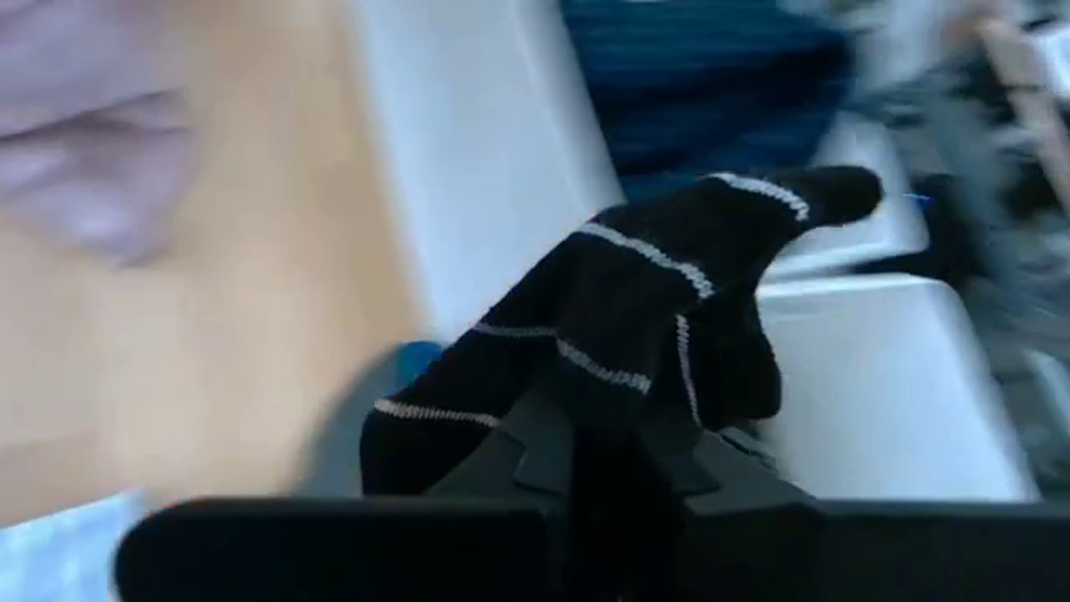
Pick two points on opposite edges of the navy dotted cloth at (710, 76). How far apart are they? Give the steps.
Actual span: about 11.5 cm
Edges: (593, 102), (848, 46)
Span in the image = sqrt((848 - 593)^2 + (102 - 46)^2) = 261 px
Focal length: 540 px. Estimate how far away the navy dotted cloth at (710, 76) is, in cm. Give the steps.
Depth = focal length * actual span / span in the image = 540 * 11.5 / 261 = 23.8 cm
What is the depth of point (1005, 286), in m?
2.16
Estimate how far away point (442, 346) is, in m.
0.39
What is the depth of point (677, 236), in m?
0.09
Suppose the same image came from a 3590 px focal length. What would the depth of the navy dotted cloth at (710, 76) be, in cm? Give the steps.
Depth = focal length * actual span / span in the image = 3590 * 11.5 / 261 = 158.2 cm
